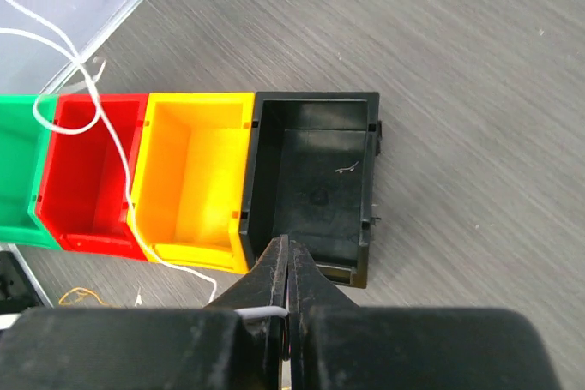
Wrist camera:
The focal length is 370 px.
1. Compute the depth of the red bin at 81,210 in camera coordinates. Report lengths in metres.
0.457 metres
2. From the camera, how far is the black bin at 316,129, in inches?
16.4 inches
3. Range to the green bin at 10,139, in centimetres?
48.0 centimetres
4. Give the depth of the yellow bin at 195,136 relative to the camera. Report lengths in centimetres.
45.8 centimetres
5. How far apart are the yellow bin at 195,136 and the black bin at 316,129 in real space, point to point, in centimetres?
15.2 centimetres
